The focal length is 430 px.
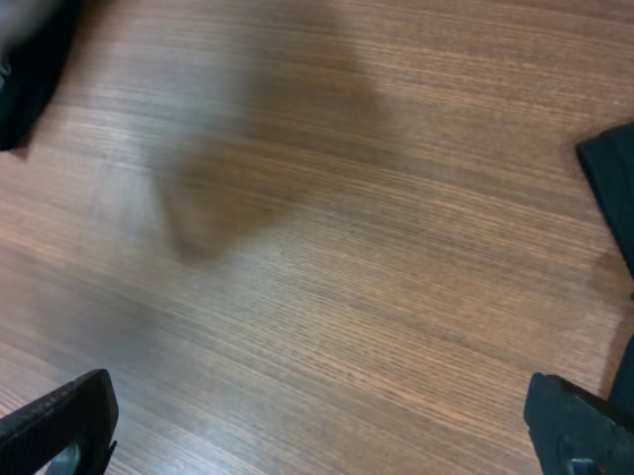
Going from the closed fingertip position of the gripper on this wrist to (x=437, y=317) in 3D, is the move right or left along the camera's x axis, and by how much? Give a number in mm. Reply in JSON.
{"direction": "right", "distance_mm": 76}

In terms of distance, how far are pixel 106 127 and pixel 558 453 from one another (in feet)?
1.335

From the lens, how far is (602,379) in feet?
0.802

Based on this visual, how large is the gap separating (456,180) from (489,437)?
0.164 meters

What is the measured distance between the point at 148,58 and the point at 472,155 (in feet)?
0.944

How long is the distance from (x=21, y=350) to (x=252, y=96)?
30.2 centimetres

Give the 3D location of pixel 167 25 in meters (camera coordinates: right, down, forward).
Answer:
(-0.131, -0.186, 0.376)

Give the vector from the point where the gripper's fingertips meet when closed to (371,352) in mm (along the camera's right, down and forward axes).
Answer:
(35, 43, 194)

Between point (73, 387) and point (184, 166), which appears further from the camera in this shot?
point (184, 166)

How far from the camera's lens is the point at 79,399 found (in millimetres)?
82

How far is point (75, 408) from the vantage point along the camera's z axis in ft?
0.264

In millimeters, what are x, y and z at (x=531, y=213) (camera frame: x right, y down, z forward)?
(137, -16, 267)

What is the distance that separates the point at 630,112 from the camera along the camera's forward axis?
0.255 m

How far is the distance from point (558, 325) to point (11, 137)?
478 mm

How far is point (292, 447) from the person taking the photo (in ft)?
0.979

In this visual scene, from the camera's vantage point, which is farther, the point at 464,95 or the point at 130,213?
the point at 130,213

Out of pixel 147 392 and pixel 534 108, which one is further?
pixel 147 392

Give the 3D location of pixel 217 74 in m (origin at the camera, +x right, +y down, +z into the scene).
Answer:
(-0.082, -0.134, 0.353)

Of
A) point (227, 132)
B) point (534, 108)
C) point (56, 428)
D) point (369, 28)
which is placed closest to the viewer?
point (56, 428)

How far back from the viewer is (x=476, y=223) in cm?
27.7

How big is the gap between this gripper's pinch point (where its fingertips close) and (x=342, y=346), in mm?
205

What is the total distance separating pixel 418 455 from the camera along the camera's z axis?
0.892 feet

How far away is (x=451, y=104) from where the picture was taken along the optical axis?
0.953 ft

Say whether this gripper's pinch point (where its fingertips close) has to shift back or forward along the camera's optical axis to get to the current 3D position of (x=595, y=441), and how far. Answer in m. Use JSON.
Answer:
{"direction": "back", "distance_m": 0.023}

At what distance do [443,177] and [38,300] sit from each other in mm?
360

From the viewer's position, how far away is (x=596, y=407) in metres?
0.073

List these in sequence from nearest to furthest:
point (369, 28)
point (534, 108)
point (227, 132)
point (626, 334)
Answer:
1. point (626, 334)
2. point (534, 108)
3. point (369, 28)
4. point (227, 132)
